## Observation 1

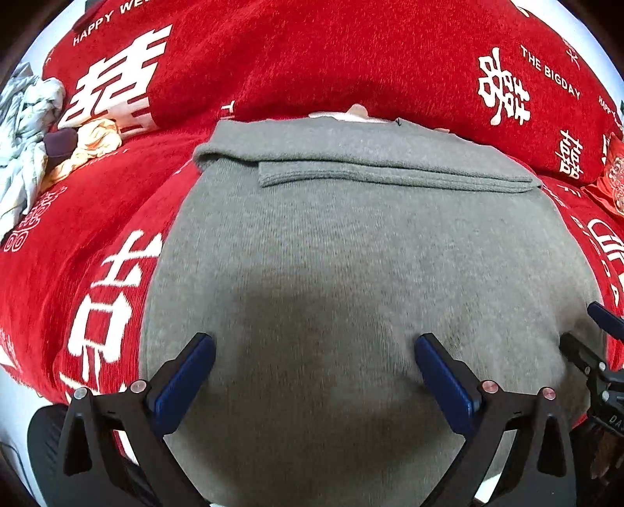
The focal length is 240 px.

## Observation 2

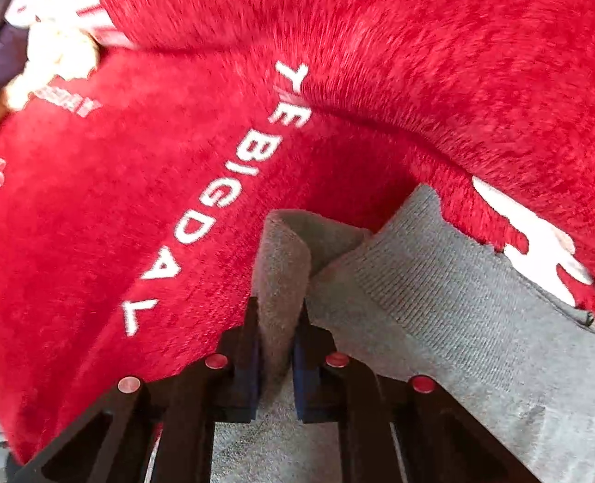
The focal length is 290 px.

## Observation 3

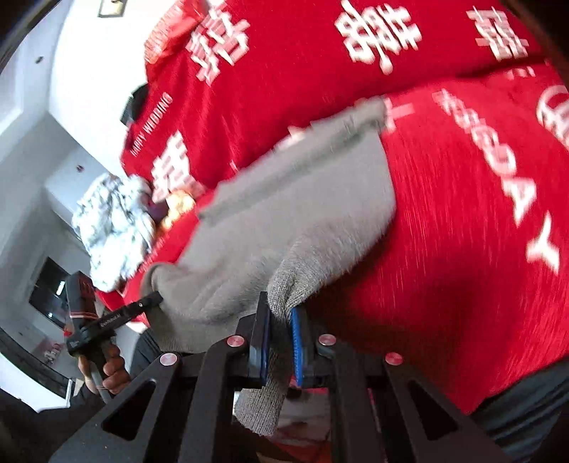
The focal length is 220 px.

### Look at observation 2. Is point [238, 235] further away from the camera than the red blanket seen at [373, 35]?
Yes

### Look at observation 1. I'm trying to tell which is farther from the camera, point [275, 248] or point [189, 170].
Point [189, 170]

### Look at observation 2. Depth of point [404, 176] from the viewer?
188 mm

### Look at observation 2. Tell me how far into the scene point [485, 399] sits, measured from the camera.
112 mm

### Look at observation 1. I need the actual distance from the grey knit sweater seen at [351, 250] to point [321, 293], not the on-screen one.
33 mm

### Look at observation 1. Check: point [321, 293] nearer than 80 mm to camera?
No

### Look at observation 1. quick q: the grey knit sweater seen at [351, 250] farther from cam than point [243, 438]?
Yes

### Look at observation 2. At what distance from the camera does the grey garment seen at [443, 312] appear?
132 mm

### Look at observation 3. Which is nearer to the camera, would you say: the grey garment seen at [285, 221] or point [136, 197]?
The grey garment seen at [285, 221]

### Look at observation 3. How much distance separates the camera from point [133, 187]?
883 mm

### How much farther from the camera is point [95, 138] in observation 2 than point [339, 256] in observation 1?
76 mm

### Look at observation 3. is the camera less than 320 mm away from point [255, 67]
No

